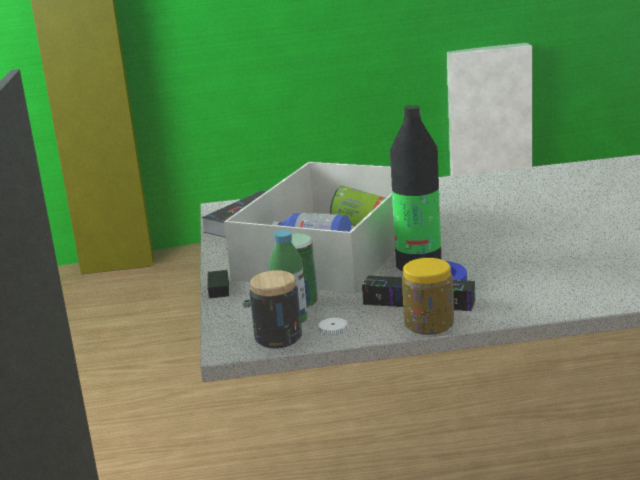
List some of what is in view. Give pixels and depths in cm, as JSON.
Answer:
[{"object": "bottle", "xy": [415, 191], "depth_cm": 177.2}]

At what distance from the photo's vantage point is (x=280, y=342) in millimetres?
1585

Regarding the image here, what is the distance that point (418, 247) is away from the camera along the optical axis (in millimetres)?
1812

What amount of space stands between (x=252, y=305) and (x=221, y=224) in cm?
53.1

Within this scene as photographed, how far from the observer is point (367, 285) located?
170.7 cm

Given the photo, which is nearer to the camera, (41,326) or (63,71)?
(41,326)

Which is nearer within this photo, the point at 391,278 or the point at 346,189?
the point at 391,278

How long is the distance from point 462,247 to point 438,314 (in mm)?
381

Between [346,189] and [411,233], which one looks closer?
[411,233]

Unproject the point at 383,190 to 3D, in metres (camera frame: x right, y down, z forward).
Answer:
(0.137, -0.107, 2.092)

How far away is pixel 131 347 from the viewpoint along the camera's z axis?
3.561 meters

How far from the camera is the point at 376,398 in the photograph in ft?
10.149

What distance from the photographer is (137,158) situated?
4.122 metres

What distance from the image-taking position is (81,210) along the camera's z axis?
414.5cm

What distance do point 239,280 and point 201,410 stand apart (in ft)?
4.418

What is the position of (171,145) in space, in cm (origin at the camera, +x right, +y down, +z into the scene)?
(-66.0, -42.0, 431.3)

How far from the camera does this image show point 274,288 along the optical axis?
1.554 metres

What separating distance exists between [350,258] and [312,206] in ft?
1.479
